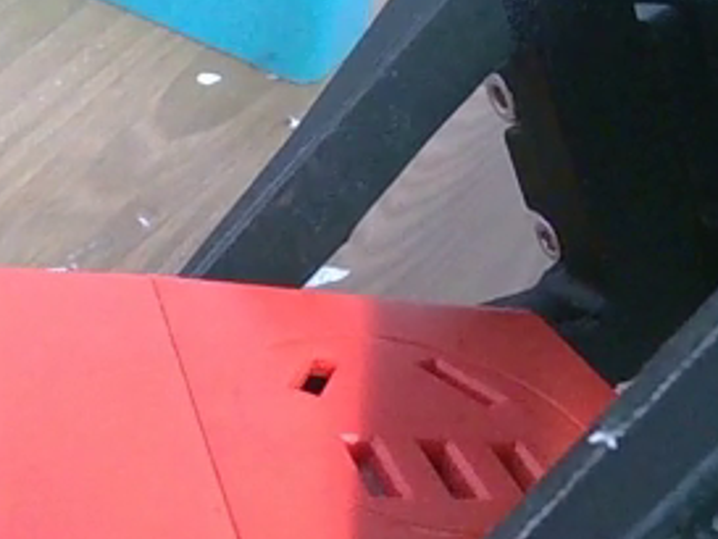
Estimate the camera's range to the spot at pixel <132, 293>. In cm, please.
about 9.8 cm
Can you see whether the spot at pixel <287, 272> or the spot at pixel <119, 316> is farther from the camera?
the spot at pixel <287, 272>
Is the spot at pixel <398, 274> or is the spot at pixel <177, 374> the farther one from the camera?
the spot at pixel <398, 274>
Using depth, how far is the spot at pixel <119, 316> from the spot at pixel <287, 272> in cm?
about 2.8 cm
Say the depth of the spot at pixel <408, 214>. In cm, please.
about 29.8 cm
